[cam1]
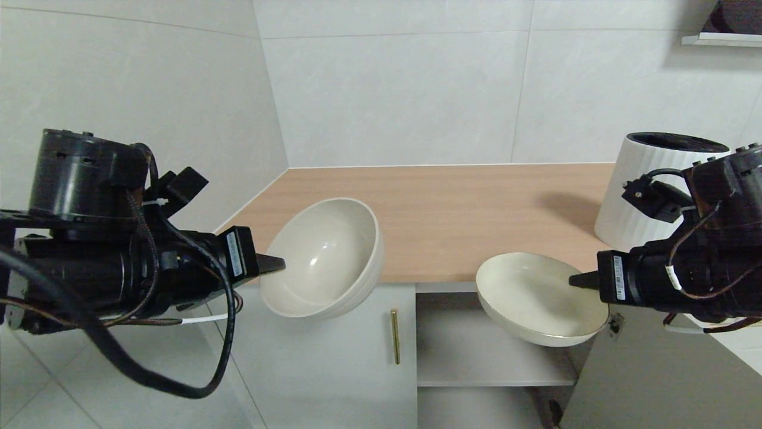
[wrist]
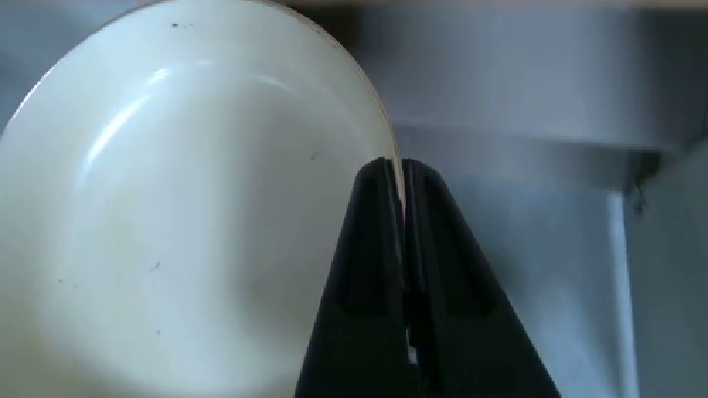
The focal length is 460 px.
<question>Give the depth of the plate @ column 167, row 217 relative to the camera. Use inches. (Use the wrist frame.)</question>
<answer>About 7.1 inches.</answer>
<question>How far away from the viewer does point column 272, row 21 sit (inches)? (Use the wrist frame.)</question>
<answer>About 6.0 inches.</answer>
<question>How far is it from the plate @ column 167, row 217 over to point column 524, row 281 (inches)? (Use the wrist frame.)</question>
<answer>About 32.3 inches.</answer>
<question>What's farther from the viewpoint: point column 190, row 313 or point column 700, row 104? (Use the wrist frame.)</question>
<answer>Point column 700, row 104.</answer>
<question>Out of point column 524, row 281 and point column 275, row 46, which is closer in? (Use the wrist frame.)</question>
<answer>Point column 275, row 46.</answer>
